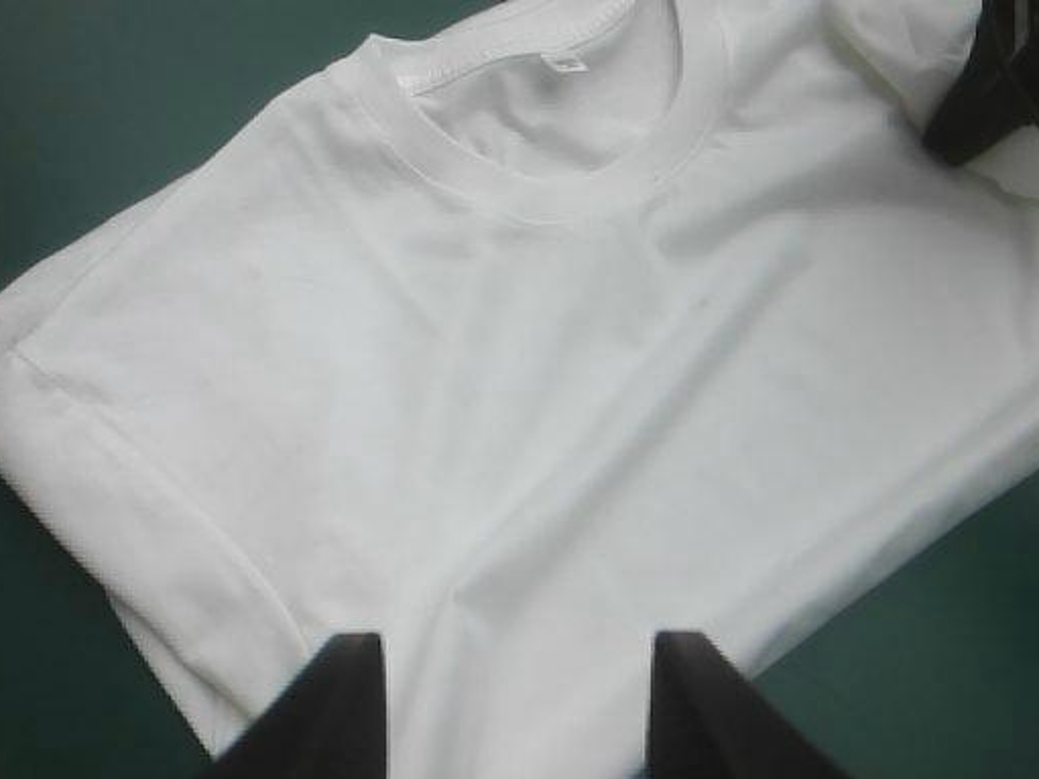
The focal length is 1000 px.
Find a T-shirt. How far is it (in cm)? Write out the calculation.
Position in the image: (576, 326)
Endpoints: (345, 55), (812, 630)
Apparent span = √((812 − 345)² + (630 − 55)²) = 741 px
Physical span ≈ 30.9 cm
Depth = focal length × physical span ÷ apparent span = 1000 × 30.9 ÷ 741 = 41.7 cm
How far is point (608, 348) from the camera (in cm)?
41.2
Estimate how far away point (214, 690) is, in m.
0.349
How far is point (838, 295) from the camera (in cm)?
43.2
